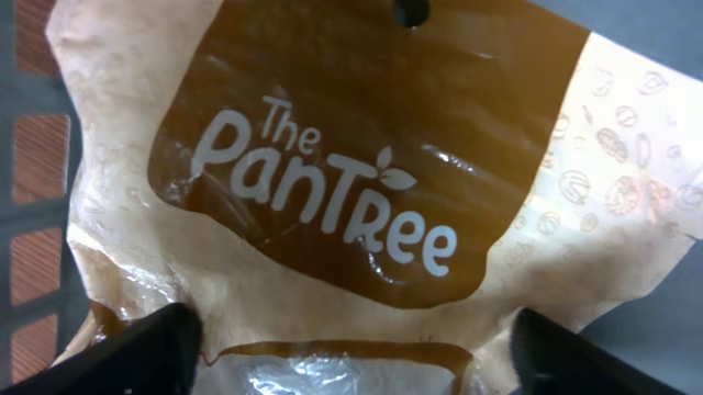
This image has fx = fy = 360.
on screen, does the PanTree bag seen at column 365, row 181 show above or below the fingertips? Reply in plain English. In the photo, the PanTree bag seen at column 365, row 181 is above the fingertips.
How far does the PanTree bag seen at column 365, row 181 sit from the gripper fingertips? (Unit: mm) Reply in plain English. The PanTree bag seen at column 365, row 181 is located 40 mm from the end effector's fingertips.
